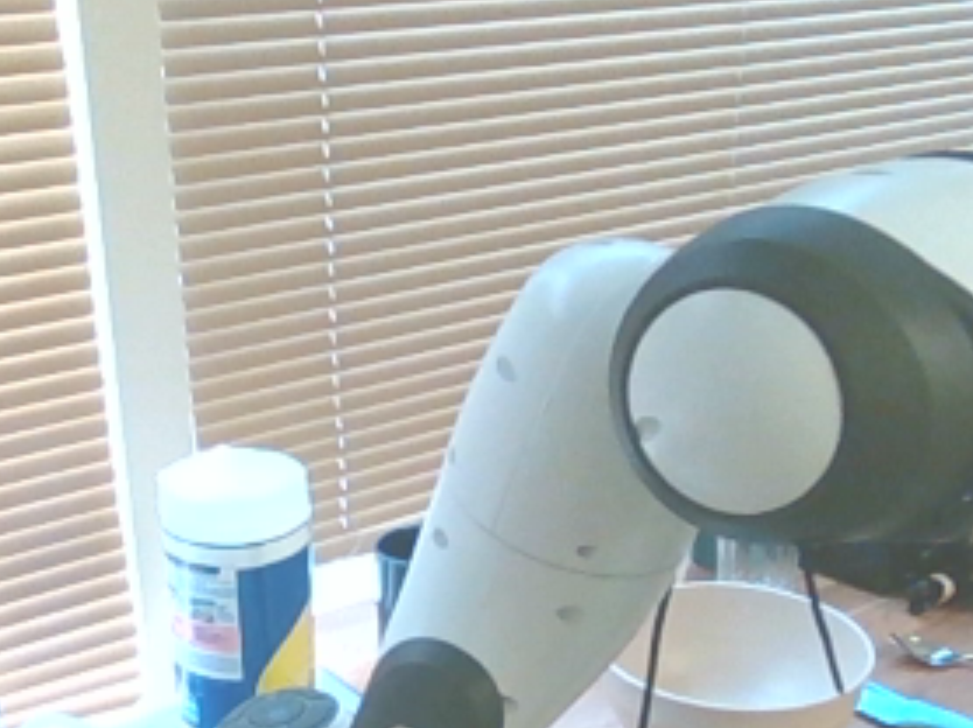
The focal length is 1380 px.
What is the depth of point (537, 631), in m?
0.56
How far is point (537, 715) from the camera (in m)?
0.58
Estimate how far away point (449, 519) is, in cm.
58.0
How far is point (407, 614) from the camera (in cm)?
59.0
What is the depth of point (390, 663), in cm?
58.3
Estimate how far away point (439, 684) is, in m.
0.57
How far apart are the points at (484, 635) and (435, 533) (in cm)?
5.0
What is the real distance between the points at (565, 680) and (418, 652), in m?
0.06
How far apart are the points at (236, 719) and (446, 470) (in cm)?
23.2
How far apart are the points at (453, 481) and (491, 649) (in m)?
0.07
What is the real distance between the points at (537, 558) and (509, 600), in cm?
2.2
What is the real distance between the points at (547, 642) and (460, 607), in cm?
3.8
